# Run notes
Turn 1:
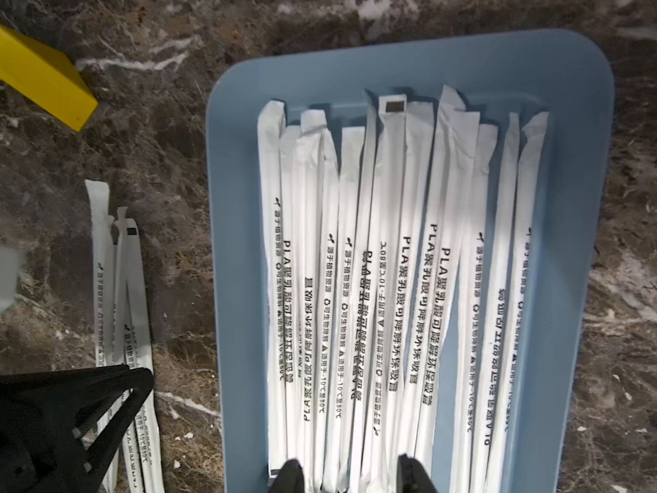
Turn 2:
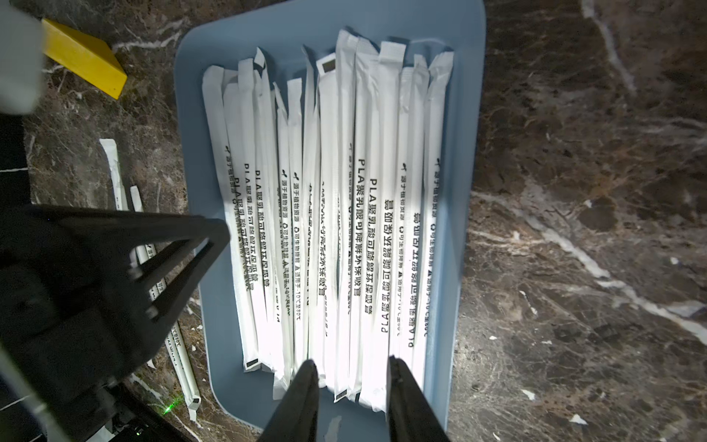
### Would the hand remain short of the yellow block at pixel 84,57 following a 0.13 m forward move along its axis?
yes

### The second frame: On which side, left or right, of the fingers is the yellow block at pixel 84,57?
left

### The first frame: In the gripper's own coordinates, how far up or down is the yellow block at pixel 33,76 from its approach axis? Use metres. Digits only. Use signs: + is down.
-0.107

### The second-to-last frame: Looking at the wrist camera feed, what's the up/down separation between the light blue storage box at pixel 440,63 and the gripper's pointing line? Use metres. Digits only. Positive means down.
-0.107

